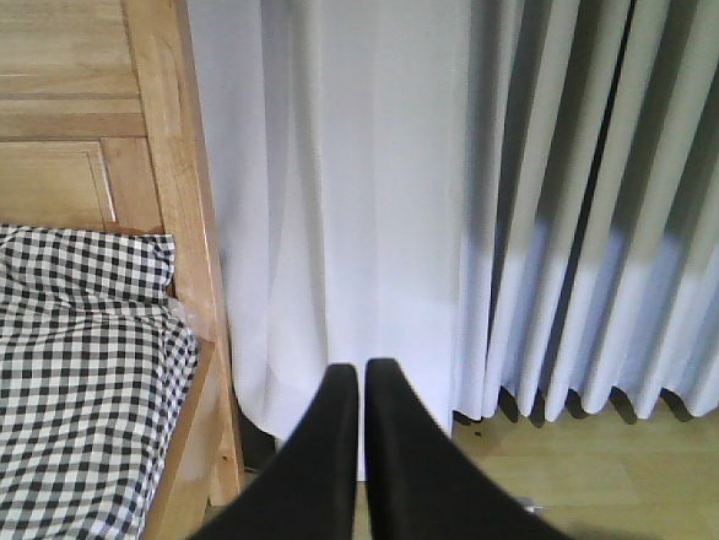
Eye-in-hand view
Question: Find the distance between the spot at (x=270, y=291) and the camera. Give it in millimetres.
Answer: That's 1052 millimetres.

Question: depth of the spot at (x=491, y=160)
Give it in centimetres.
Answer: It's roughly 105.2 centimetres from the lens.

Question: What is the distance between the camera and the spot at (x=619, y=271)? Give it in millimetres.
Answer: 1221 millimetres or so.

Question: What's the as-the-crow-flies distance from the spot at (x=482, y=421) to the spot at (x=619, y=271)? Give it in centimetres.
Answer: roughly 46.8 centimetres

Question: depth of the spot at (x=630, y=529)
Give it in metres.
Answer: The spot at (x=630, y=529) sits about 1.192 metres away.

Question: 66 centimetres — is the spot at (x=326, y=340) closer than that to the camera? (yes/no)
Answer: No

